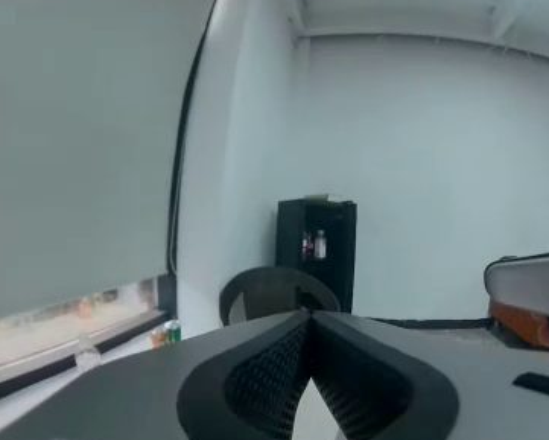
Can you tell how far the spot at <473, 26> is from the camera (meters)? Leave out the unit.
1.25
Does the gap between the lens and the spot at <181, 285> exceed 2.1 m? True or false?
False
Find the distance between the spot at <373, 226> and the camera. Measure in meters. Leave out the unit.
1.86
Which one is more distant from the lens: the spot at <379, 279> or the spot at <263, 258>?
spot at <379, 279>
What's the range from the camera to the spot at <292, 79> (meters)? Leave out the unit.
1.96
